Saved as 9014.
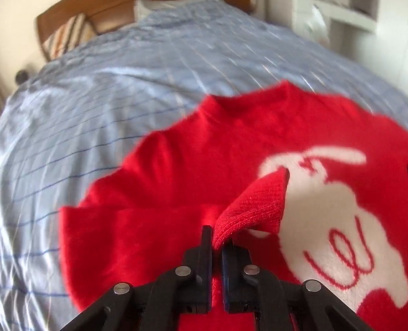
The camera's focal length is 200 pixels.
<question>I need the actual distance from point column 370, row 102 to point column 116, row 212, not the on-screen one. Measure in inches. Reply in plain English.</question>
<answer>I get 19.0 inches.</answer>
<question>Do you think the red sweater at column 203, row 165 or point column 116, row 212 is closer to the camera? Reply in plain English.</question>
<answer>Point column 116, row 212, I think.</answer>
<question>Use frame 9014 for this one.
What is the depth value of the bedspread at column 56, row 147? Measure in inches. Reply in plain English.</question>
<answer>It's about 11.5 inches away.</answer>
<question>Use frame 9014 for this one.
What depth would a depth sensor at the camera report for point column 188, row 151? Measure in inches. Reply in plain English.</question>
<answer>Estimated at 9.3 inches.</answer>
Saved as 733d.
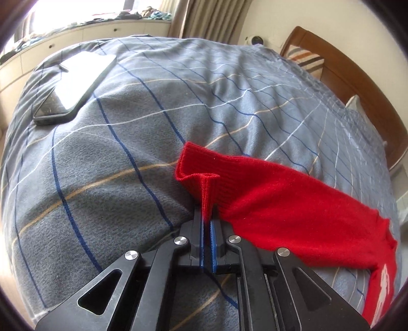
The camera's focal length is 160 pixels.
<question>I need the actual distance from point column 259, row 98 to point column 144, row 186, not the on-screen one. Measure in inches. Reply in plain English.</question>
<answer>It comes to 8.7 inches.</answer>
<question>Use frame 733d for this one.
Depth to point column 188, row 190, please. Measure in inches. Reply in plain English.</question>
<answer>Depth: 3.9 inches.</answer>
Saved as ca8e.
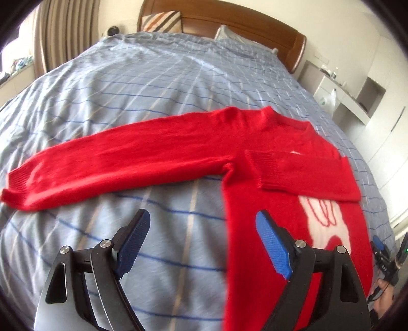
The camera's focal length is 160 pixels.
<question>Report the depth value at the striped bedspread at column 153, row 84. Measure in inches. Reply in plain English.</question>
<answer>That's 12.2 inches.</answer>
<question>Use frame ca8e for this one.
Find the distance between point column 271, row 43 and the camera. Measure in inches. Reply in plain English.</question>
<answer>Roughly 44.0 inches.</answer>
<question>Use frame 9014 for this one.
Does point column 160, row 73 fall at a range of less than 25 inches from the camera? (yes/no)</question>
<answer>Yes.</answer>
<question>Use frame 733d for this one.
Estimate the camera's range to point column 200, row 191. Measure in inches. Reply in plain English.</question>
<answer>I'd say 3.7 inches.</answer>
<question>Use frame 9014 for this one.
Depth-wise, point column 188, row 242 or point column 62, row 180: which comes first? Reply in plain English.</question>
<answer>Pretty sure it's point column 188, row 242.</answer>
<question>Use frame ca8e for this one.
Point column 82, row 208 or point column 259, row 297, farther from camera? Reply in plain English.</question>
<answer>That would be point column 82, row 208.</answer>
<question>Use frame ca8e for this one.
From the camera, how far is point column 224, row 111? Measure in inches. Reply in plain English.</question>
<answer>Looks like 10.9 inches.</answer>
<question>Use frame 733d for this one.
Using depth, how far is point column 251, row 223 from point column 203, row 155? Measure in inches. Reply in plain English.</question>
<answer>2.3 inches or so.</answer>
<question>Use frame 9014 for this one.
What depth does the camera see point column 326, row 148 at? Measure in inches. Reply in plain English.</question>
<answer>The camera is 8.4 inches from point column 326, row 148.</answer>
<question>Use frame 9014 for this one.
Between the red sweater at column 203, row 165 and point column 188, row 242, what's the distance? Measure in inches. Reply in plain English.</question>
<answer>It comes to 3.7 inches.</answer>
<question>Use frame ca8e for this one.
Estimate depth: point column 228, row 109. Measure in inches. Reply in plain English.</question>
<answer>11.2 inches.</answer>
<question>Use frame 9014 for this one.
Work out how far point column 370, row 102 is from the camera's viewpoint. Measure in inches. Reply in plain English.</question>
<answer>Depth: 11.5 inches.</answer>
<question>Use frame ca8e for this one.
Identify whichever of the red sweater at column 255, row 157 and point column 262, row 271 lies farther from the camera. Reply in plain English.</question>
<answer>Farther: the red sweater at column 255, row 157</answer>
